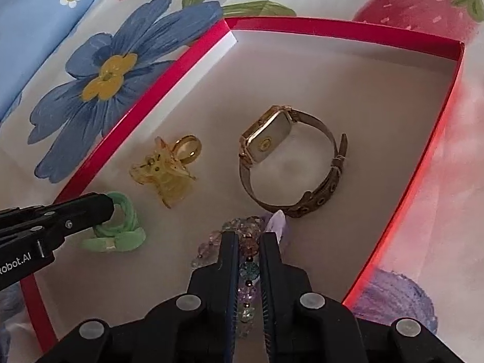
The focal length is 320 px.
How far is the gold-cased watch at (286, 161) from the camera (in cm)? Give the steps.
Real span: about 5.9 cm
Edge pixels: (240, 138), (336, 186)
Span in the image = sqrt((336 - 240)^2 + (186 - 138)^2) = 107 px
Distance = focal length * real span / span in the image = 320 * 5.9 / 107 = 17.6 cm
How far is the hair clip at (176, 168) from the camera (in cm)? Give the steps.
Real span: about 3.1 cm
Edge pixels: (155, 150), (192, 181)
Span in the image = sqrt((192 - 155)^2 + (181 - 150)^2) = 48 px
Distance = focal length * real span / span in the image = 320 * 3.1 / 48 = 20.7 cm
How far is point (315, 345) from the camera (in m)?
0.068
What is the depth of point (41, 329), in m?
0.152
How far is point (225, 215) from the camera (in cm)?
17.6
